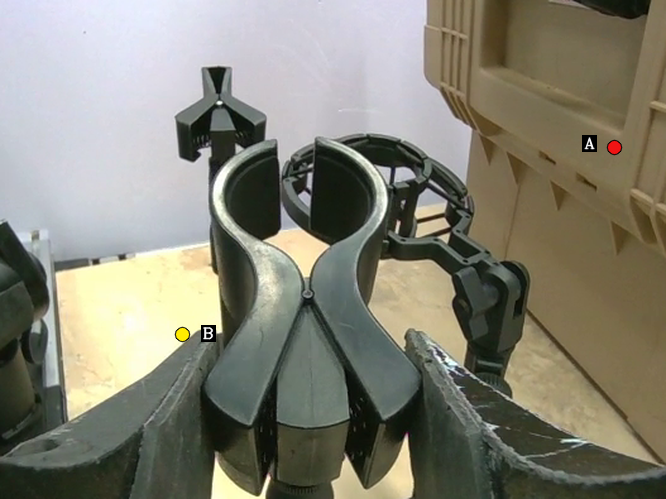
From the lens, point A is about 30.6 cm away.
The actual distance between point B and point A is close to 36.9 cm.
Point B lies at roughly 49.0 cm from the camera.
